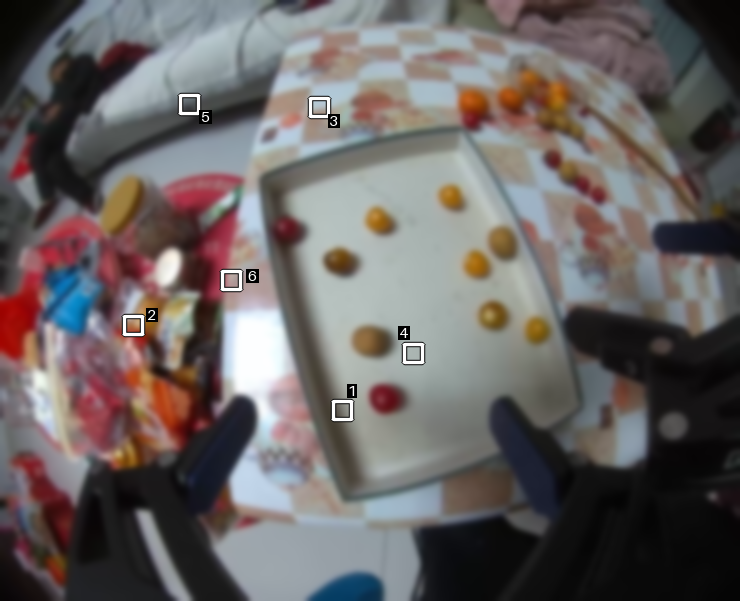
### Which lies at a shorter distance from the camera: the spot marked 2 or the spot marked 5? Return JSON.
{"answer": "spot marked 2"}

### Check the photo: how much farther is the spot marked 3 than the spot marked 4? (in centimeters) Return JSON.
{"answer_cm": 5.9}

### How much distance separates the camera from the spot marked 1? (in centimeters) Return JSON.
{"answer_cm": 22.2}

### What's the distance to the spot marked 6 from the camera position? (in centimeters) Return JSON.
{"answer_cm": 25.2}

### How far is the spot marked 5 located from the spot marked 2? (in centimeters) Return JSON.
{"answer_cm": 95.3}

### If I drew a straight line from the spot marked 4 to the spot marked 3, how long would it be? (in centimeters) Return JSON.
{"answer_cm": 31.4}

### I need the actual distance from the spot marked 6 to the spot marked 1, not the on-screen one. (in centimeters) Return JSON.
{"answer_cm": 16.0}

